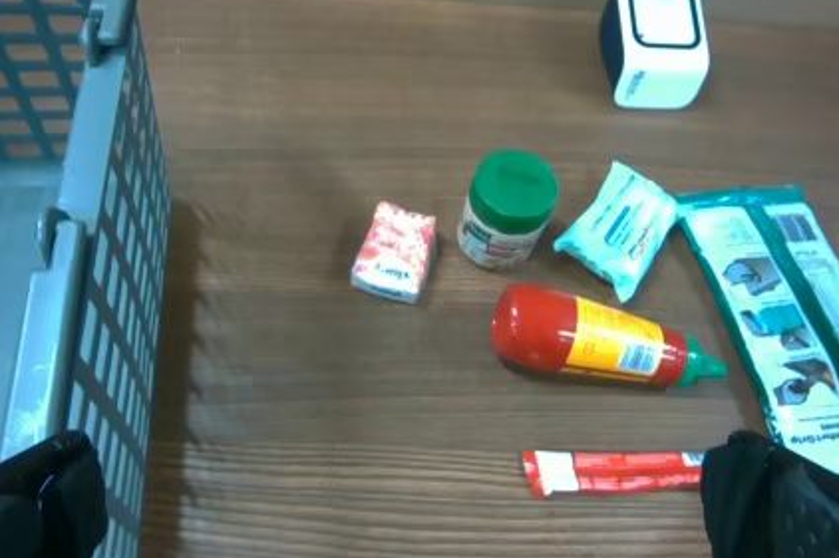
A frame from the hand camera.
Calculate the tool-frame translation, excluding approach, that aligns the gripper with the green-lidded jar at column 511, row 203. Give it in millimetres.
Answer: It's 74 mm right and 118 mm down in the gripper's frame.
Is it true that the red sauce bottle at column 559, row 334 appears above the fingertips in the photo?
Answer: Yes.
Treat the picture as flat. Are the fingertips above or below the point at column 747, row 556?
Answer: In the picture, the fingertips are above the point at column 747, row 556.
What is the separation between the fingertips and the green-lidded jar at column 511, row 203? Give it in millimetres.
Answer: About 400 mm.
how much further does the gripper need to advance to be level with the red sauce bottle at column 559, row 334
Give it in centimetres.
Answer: The red sauce bottle at column 559, row 334 is 30.9 cm ahead.
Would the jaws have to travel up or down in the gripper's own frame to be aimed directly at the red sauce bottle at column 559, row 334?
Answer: To aim directly at the red sauce bottle at column 559, row 334, the end effector must shift, in its own frame, down.
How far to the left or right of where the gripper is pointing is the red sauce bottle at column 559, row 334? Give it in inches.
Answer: 4.1 in right.
